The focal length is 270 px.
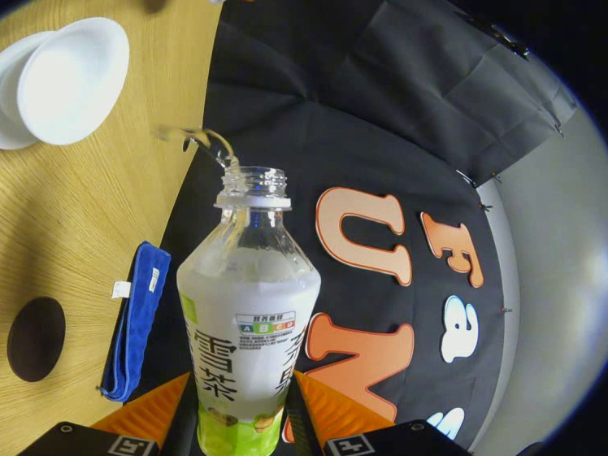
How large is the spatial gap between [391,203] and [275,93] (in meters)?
0.524

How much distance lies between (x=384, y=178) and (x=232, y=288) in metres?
0.821

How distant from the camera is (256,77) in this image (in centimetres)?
68.7

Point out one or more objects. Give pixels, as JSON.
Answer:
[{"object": "tilted water bottle", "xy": [246, 326]}]

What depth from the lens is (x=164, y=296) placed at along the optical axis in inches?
18.63

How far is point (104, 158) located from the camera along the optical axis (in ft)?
0.727

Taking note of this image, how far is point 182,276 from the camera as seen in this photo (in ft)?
0.272

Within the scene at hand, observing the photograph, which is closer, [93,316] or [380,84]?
[93,316]

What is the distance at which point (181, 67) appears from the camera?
34.3 centimetres

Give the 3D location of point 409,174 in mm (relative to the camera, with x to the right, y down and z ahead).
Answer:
(386, -222, 871)

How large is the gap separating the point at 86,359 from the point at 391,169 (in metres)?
0.966

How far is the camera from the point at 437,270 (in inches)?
29.17

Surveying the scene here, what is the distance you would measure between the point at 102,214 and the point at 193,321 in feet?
0.888

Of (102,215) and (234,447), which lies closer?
(234,447)

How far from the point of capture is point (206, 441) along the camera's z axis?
9.9cm

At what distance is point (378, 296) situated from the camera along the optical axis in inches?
24.13

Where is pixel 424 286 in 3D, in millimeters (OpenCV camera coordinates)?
(361, 174, 687)

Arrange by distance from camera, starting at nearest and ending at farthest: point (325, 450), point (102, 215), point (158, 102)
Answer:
point (325, 450) → point (102, 215) → point (158, 102)
